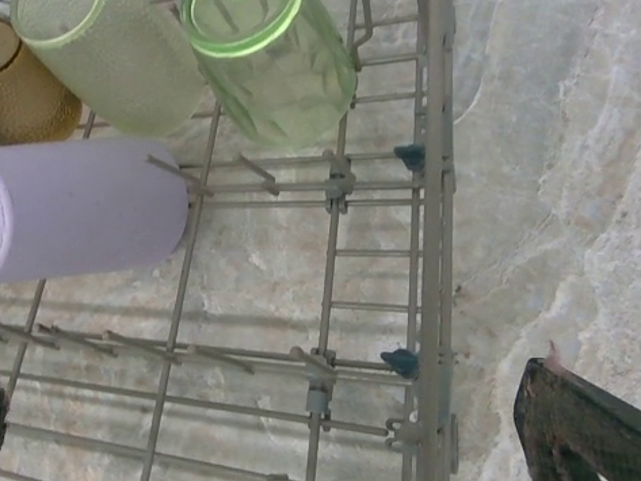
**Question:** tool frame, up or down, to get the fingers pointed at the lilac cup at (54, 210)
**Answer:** For pointing at the lilac cup at (54, 210), the required vertical shift in the gripper's own frame is down.

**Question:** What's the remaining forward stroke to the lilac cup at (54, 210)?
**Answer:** Counting only the direction the gripper points, the lilac cup at (54, 210) is ahead of the jaw tips by 0.145 meters.

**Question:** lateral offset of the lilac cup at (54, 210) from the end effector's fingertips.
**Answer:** The lateral shift required before the jaws line up with the lilac cup at (54, 210) is 0.093 meters to the left.

